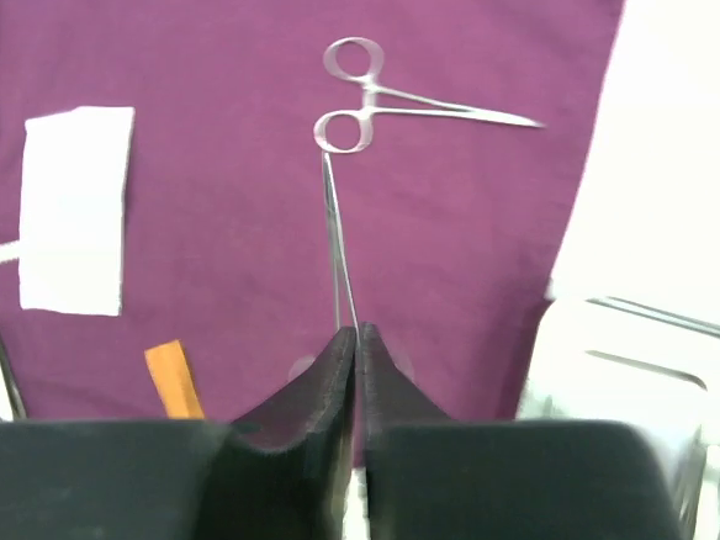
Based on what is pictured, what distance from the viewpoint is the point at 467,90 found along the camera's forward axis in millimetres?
269

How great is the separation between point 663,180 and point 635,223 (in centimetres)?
3.0

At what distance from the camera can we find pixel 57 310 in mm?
268

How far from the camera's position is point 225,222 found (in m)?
0.27

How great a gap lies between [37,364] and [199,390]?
0.09 m

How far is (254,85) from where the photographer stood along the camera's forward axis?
10.59 inches

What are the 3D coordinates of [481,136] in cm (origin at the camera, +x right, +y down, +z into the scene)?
(6.8, -7.4, 26.9)

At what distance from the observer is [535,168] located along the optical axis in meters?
0.27

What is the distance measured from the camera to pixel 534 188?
0.27 metres

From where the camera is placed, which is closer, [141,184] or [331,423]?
[331,423]

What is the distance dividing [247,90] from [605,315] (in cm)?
23.6

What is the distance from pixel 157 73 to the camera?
26.9cm

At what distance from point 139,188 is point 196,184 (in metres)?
0.03

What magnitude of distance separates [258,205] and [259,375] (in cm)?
9.4

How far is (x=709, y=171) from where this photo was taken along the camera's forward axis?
27.0 centimetres

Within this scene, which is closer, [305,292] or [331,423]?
[331,423]

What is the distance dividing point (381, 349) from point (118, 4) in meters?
0.26

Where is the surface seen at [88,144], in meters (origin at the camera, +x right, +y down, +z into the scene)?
(-0.146, -0.067, 0.264)

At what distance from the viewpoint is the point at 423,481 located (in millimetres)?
31

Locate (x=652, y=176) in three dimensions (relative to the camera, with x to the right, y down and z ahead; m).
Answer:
(0.166, -0.053, 0.270)
